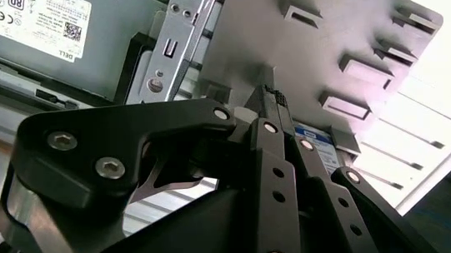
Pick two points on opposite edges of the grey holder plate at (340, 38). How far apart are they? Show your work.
Physical size ≈ 21.3 cm
Opposite edges: (223, 8), (398, 85)
Size in the image = √((398 - 223)² + (85 - 8)²) = 191 px
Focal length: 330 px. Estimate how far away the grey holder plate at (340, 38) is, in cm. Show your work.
Distance = focal length × physical size / size in the image = 330 × 21.3 / 191 = 36.8 cm
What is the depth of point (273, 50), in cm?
35.9
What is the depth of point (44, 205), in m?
0.072
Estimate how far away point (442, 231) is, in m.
1.643
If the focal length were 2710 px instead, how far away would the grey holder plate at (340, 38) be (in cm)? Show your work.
Distance = focal length × physical size / size in the image = 2710 × 21.3 / 191 = 302.2 cm
